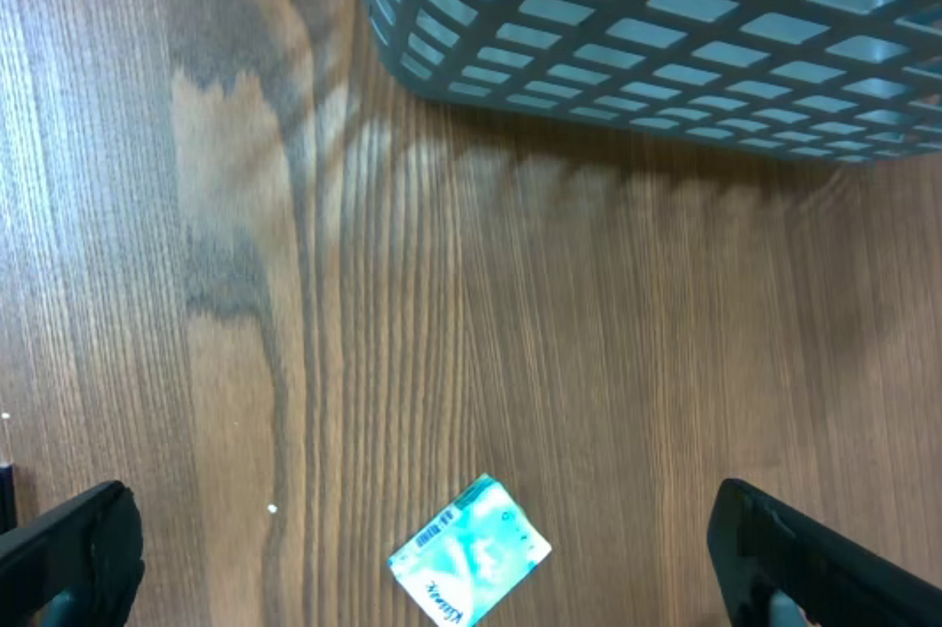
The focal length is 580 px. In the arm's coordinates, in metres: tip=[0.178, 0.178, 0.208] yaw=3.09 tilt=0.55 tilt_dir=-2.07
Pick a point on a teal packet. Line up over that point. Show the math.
Teal packet: pixel (478, 550)
Going straight down, the gripper lands at: (317, 383)
Offset right in the picture ~ 0.085 m
Offset up in the picture ~ -0.088 m
Picture right, in the arm's axes = (cos(yaw), sin(yaw)) = (cos(3.09), sin(3.09)) = (-0.999, 0.052)
Picture up, in the arm's axes = (-sin(yaw), cos(yaw)) = (-0.052, -0.999)
Move = offset right * picture right + offset up * picture up = 0.085 * (-0.999, 0.052) + (-0.088) * (-0.052, -0.999) = (-0.080, 0.092) m
Goal = tip + move = (0.178, 0.178) + (-0.080, 0.092) = (0.098, 0.270) m
Distance to move = sqrt((-0.080)**2 + 0.092**2) = 0.122 m
Lined up before moving (within 0.02 m)? 0.122 >= 0.02, so no
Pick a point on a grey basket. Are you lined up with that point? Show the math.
Grey basket: pixel (838, 76)
Going straight down, the gripper lands at: (317, 383)
Offset right in the picture ~ 0.185 m
Offset up in the picture ~ 0.129 m
Picture right, in the arm's axes = (cos(yaw), sin(yaw)) = (cos(3.09), sin(3.09)) = (-0.999, 0.052)
Picture up, in the arm's axes = (-sin(yaw), cos(yaw)) = (-0.052, -0.999)
Move = offset right * picture right + offset up * picture up = 0.185 * (-0.999, 0.052) + 0.129 * (-0.052, -0.999) = (-0.192, -0.119) m
Goal = tip + move = (0.178, 0.178) + (-0.192, -0.119) = (-0.014, 0.059) m
Distance to move = sqrt((-0.192)**2 + (-0.119)**2) = 0.226 m
Lined up (within 0.02 m)? 0.226 >= 0.02, so no
